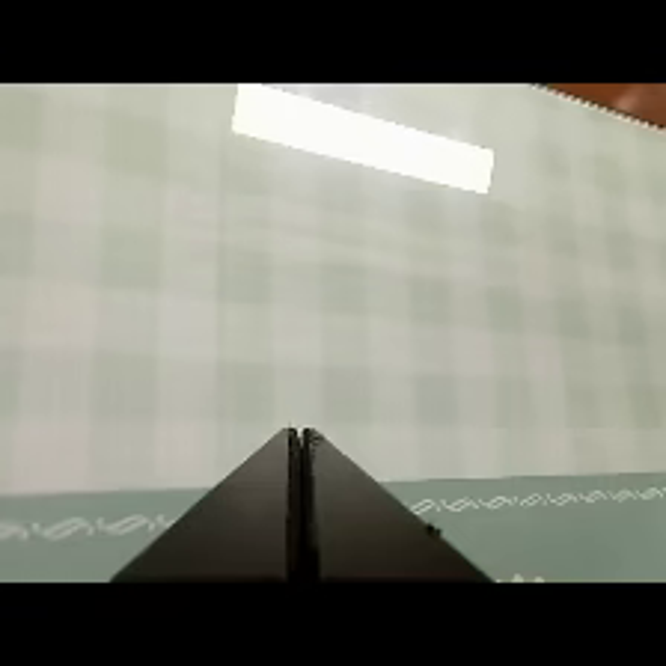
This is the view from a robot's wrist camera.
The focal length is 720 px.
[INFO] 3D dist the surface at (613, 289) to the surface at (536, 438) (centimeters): 18.4
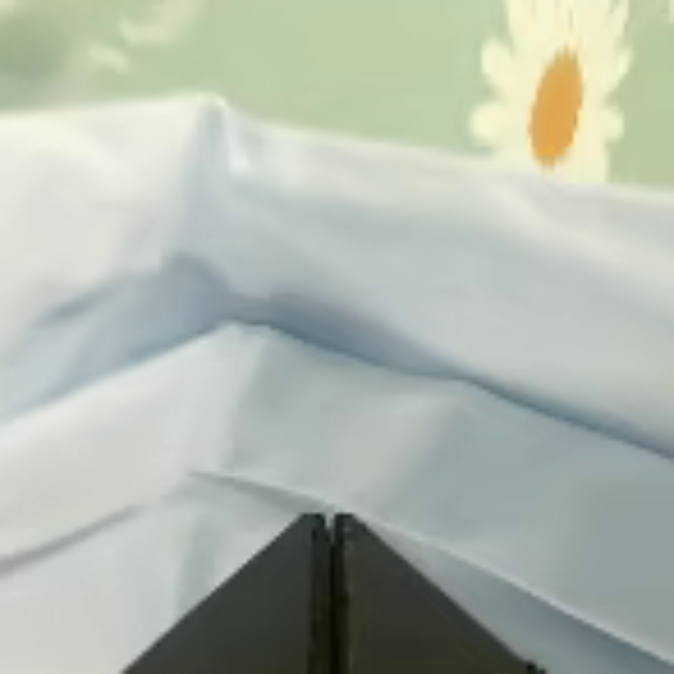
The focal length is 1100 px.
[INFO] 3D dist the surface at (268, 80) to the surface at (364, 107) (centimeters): 4.1
